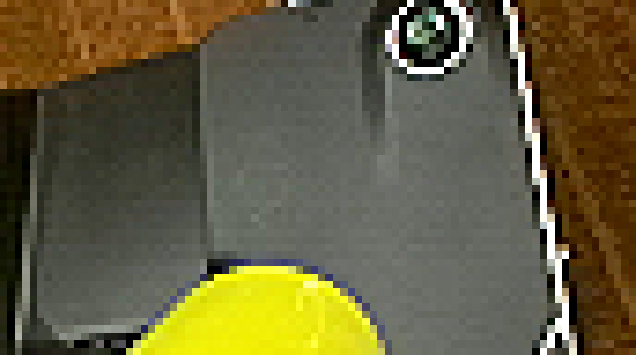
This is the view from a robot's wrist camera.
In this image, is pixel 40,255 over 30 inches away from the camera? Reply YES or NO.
NO.
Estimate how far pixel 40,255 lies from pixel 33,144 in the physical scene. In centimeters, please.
Straight line: 10 centimeters.
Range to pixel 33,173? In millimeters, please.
Roughly 568 millimeters from the viewpoint.
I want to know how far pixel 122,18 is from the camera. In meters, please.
It's roughly 0.85 meters from the lens.
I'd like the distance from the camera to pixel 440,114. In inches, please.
It's 17 inches away.
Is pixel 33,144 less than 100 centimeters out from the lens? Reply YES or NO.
YES.
